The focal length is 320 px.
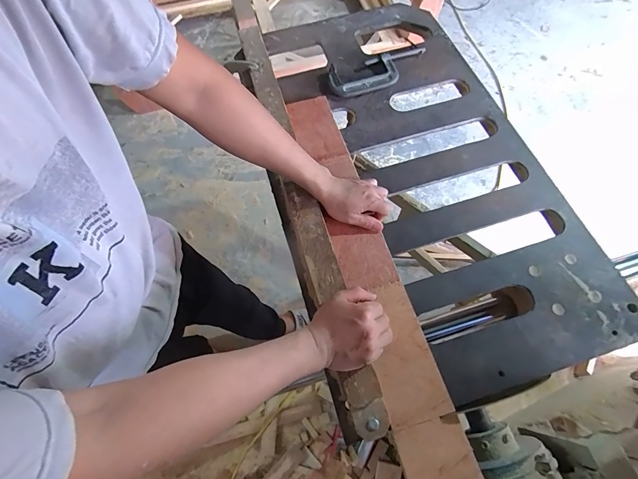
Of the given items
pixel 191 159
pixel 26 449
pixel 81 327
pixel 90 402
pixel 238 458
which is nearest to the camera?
pixel 26 449

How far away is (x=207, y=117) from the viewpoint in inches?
14.74

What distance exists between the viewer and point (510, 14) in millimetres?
2157

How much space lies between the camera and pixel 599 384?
0.919 m

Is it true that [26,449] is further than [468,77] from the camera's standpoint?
No

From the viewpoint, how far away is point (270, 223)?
1471mm

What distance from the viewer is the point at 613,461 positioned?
418mm

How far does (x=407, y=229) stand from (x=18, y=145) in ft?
1.639

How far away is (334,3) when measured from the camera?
206.8cm

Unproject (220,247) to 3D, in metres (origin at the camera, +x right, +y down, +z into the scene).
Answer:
(-0.440, 0.037, 1.423)

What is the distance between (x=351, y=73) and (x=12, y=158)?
0.658m

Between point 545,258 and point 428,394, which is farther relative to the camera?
point 545,258

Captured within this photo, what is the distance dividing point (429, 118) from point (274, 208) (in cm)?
94.1

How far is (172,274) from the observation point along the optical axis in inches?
21.87

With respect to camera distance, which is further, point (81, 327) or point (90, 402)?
point (81, 327)

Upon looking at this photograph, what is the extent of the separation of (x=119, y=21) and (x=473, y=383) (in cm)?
57.6

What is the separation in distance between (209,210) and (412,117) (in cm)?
110.6

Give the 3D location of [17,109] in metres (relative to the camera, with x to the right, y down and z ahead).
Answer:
(-0.191, -0.082, 0.201)

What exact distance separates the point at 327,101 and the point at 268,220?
876 mm

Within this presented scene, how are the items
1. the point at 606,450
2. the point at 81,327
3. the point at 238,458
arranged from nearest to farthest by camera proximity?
the point at 81,327 < the point at 606,450 < the point at 238,458

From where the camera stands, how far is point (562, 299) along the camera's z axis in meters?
0.497

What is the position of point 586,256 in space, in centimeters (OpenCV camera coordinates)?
(44.3, 2.8, 52.7)

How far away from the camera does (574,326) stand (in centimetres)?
48.1
